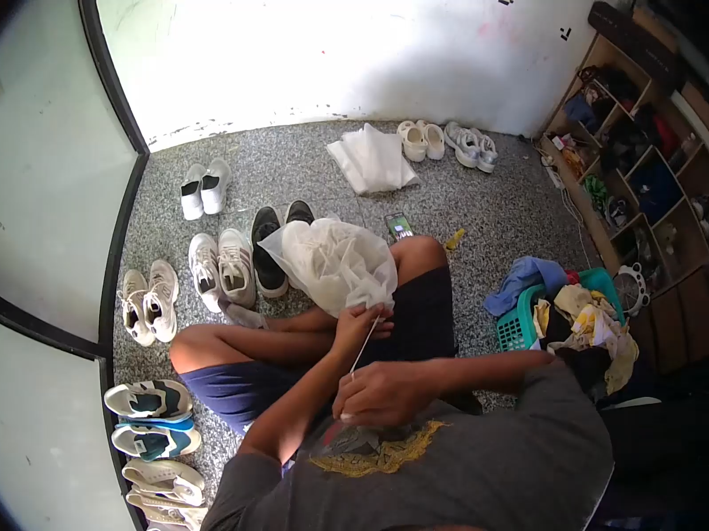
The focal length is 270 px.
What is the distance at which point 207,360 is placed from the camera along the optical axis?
455 mm

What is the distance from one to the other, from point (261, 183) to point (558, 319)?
3.567 feet

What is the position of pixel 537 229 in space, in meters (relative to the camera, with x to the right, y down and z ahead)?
(0.852, -0.167, 1.046)

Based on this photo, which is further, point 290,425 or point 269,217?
point 269,217

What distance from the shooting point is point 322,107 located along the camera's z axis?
107.1 centimetres

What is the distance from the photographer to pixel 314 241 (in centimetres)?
63.3

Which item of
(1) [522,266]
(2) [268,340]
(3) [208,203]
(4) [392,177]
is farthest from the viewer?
(4) [392,177]

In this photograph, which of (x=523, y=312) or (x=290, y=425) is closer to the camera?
(x=290, y=425)

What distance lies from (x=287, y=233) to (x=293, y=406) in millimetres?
440

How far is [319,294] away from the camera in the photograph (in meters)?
0.589

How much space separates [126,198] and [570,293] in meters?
1.592

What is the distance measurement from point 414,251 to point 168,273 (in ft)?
2.337

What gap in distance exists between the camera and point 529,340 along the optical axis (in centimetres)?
57.6

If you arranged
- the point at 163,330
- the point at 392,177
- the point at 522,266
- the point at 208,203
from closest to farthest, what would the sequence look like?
the point at 163,330, the point at 522,266, the point at 208,203, the point at 392,177

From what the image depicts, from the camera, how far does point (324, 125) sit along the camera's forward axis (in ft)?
3.705

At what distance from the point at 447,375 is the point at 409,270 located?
333 millimetres

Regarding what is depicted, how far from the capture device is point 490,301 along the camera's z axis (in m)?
0.813

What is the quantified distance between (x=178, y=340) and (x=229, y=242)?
38.4 centimetres

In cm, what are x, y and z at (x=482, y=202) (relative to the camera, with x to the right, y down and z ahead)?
(55.1, -27.2, 105.7)

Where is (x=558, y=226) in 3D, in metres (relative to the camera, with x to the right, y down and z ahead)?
(1.036, -0.203, 1.085)

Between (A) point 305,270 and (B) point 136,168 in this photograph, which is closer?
(A) point 305,270

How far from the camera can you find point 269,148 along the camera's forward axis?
3.369ft

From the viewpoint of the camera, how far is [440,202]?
1016 millimetres
